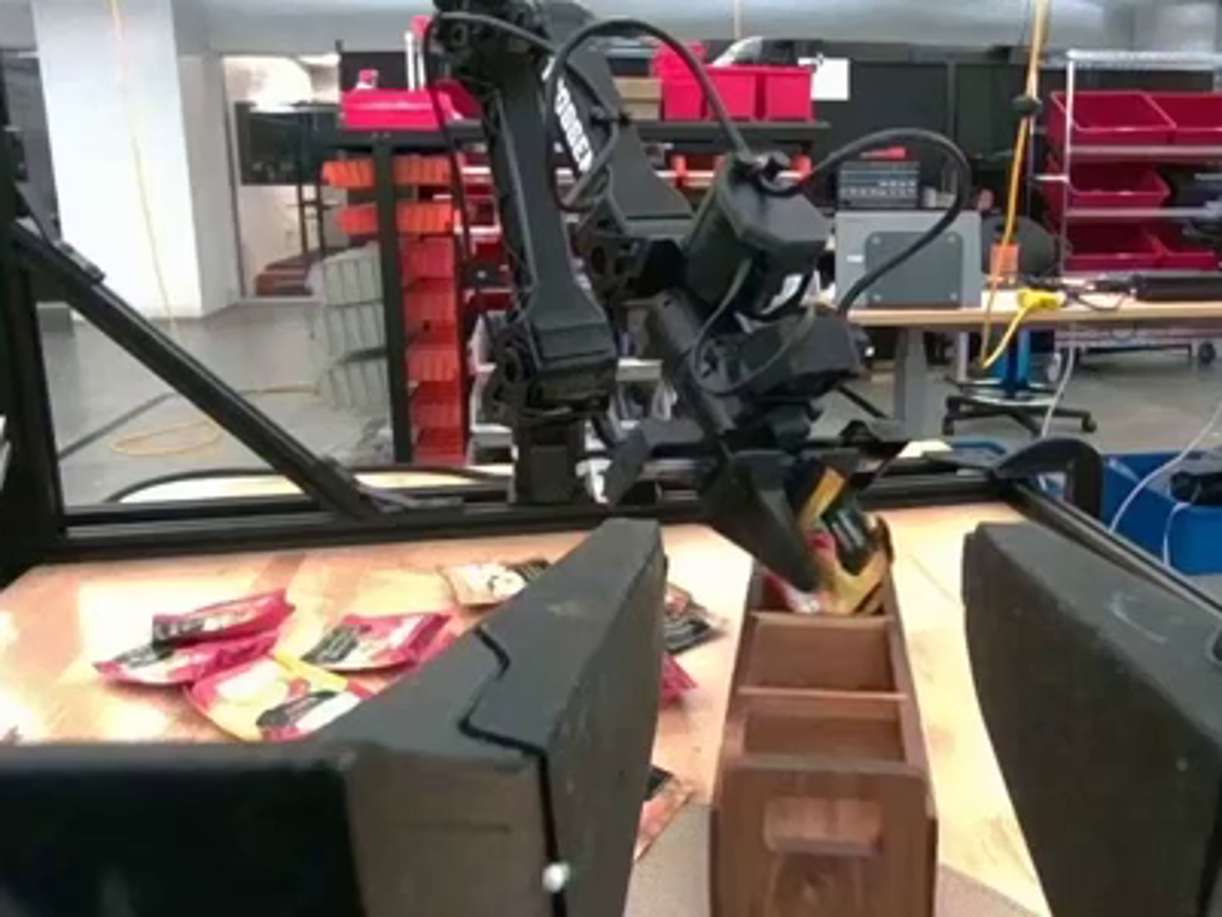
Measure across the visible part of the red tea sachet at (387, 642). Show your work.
Real size: about 6.6 cm
Endpoints: (311, 646), (430, 640)
Size in pixels = sqrt((430 - 311)^2 + (646 - 640)^2) = 119 px
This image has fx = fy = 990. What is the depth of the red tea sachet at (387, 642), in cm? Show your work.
Depth = focal length * real size / size in pixels = 990 * 6.6 / 119 = 54.9 cm
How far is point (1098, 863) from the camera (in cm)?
7.5
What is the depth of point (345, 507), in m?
0.728
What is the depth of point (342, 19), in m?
4.987
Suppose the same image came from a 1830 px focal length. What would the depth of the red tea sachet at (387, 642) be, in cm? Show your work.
Depth = focal length * real size / size in pixels = 1830 * 6.6 / 119 = 101.5 cm
